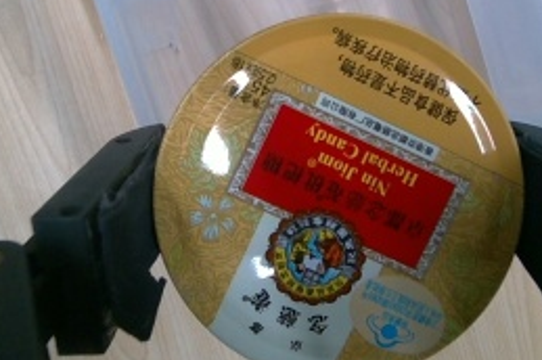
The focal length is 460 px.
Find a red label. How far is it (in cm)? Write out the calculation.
Position in the image: (321, 170)
Endpoints: (261, 146), (436, 228)
Size in the image = sqrt((436 - 261)**2 + (228 - 146)**2) = 193 px
Physical size ~ 3.5 cm
Distance = focal length * physical size / size in the image = 460 * 3.5 / 193 = 8.3 cm
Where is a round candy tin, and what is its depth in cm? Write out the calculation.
Position in the image: (340, 193)
Endpoints: (155, 190), (522, 190)
Size in the image = 522 - 155 = 367 px
Physical size ~ 6.6 cm
Distance = focal length * physical size / size in the image = 460 * 6.6 / 367 = 8.3 cm
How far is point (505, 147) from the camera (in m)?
0.081
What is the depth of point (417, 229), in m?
0.082
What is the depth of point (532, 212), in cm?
8.3
